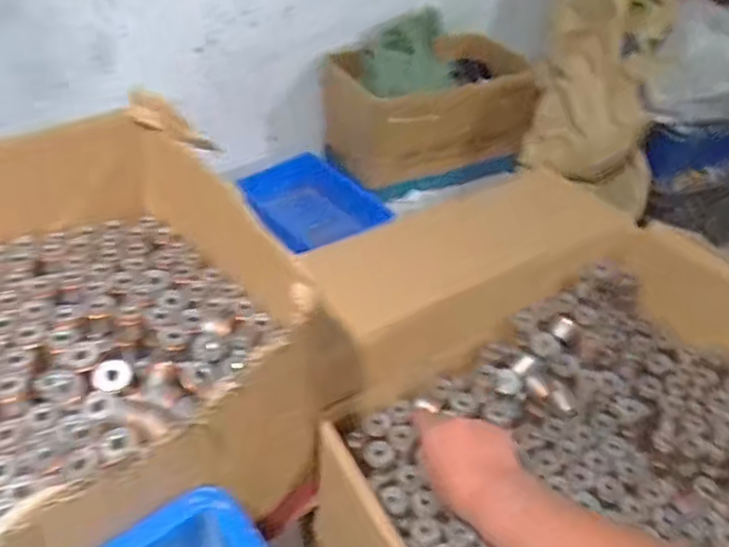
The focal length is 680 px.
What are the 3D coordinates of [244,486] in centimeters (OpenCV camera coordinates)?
(-8.5, 15.0, 47.7)

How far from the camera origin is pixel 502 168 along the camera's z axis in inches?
50.71

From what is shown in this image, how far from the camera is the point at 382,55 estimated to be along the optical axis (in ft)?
4.04

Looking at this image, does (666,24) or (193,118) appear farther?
(666,24)

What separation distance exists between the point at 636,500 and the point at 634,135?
1033 mm

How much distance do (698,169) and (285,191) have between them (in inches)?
40.15

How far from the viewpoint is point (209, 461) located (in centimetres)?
42.4

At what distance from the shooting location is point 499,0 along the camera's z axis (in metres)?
1.44

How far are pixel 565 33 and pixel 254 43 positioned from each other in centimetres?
65.2

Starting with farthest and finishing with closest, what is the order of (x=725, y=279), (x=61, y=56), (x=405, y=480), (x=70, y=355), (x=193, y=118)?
1. (x=193, y=118)
2. (x=61, y=56)
3. (x=725, y=279)
4. (x=405, y=480)
5. (x=70, y=355)

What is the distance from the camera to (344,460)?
1.727 ft

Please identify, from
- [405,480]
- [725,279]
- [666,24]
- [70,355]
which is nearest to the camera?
[70,355]

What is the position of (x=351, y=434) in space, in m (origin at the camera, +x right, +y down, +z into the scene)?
(-0.013, 0.160, 0.671)

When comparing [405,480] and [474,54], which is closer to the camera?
[405,480]

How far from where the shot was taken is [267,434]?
0.47 meters

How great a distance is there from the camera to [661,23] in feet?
4.62

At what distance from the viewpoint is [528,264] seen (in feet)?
2.33

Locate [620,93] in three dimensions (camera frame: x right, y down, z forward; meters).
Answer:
(0.531, -0.373, 1.412)

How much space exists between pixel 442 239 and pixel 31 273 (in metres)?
0.44

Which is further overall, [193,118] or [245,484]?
[193,118]

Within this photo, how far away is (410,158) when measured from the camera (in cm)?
124.8

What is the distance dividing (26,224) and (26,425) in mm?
196
